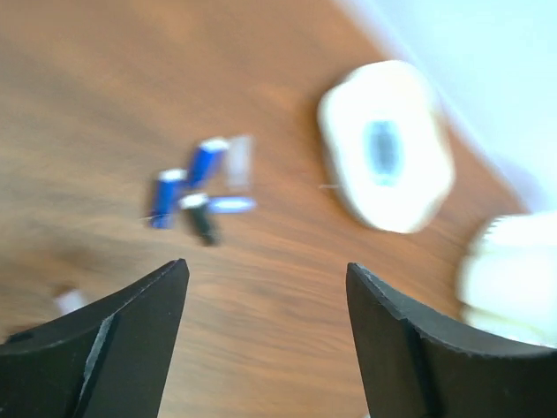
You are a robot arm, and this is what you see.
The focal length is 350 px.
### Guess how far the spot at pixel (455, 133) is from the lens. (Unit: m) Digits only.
0.533

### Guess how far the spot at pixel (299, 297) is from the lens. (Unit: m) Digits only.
0.317

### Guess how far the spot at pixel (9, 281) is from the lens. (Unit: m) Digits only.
0.188

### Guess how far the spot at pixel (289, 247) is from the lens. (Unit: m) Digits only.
0.312

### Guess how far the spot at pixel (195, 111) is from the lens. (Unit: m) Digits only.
0.261

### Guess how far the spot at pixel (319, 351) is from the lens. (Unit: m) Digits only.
0.329

